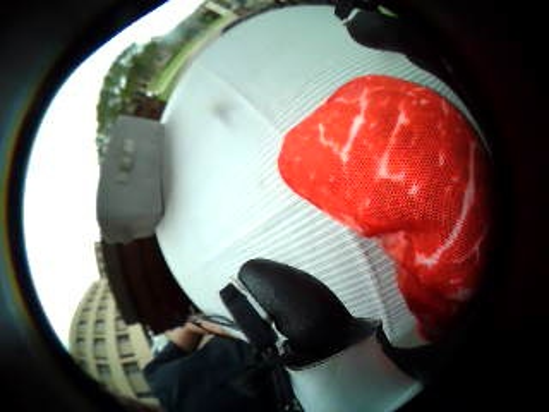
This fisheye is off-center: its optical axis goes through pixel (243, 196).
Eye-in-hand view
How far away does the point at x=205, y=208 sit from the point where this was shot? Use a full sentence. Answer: The photo places the point at x=205, y=208 at a depth of 17.1 cm.
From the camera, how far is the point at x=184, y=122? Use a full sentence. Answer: In camera coordinates, the point at x=184, y=122 has a depth of 22.1 cm.
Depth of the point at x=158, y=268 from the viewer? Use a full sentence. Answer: From the viewpoint of this photo, the point at x=158, y=268 is 83.4 cm away.
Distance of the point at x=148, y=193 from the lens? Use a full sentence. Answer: Measured from the camera, the point at x=148, y=193 is 25.5 cm away.
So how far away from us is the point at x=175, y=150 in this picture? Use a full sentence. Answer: The camera sees the point at x=175, y=150 at a depth of 23.5 cm.
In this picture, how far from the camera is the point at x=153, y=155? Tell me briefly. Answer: The point at x=153, y=155 sits 29.1 cm from the camera.
